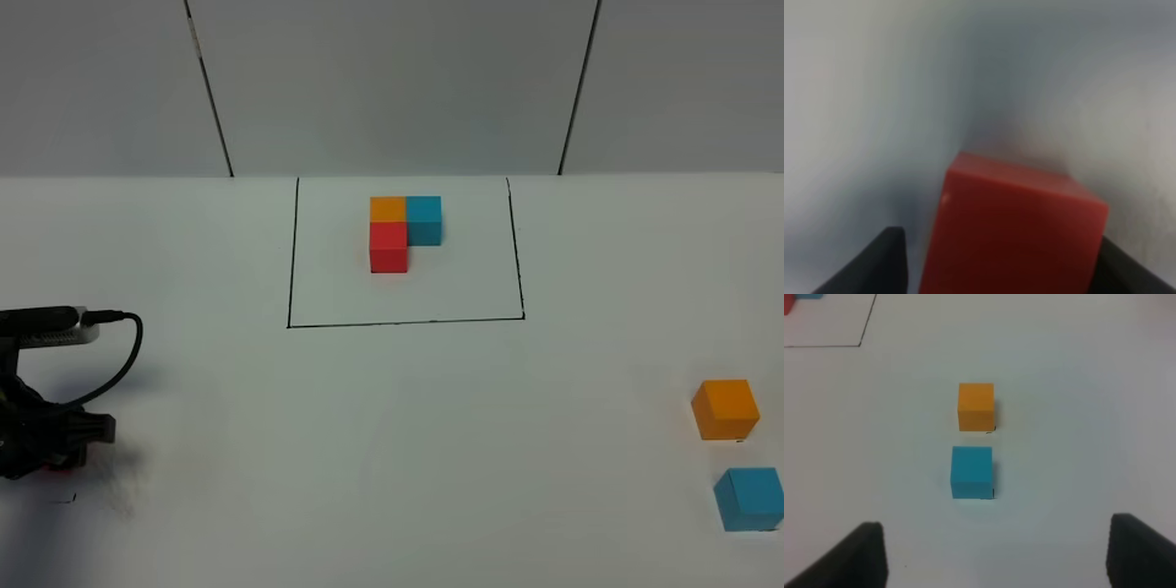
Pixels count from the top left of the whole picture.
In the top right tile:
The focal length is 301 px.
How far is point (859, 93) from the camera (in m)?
0.120
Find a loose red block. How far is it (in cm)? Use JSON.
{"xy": [1010, 232], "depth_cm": 8.7}
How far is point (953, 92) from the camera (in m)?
0.118
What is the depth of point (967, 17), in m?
0.115
